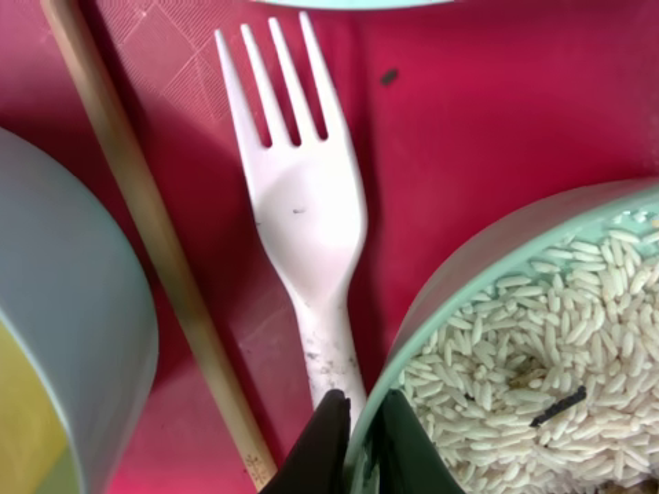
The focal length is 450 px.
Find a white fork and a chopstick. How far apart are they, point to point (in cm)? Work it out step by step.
White fork: at (303, 178), depth ≈ 9.4 cm
Chopstick: at (98, 94), depth ≈ 9.5 cm
Gap in the image plane ≈ 4.8 cm
Depth gap = 9.5 − 9.4 = 0.1 cm
Distance = √(gap in the image plane² + depth gap²) = √(4.8² + 0.1²) = 4.8 cm
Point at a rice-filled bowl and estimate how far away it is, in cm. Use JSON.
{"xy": [593, 372], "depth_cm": 10.0}
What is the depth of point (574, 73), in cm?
8.6
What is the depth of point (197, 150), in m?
0.101
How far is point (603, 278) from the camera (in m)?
0.094
